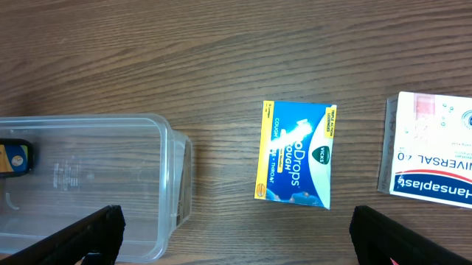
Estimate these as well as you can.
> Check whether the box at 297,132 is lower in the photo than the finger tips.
no
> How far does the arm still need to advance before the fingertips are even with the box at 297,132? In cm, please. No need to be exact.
17 centimetres
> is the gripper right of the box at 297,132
no
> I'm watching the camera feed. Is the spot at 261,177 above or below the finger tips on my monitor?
above
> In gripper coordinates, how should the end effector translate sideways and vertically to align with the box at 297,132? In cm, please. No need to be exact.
right 7 centimetres, down 4 centimetres
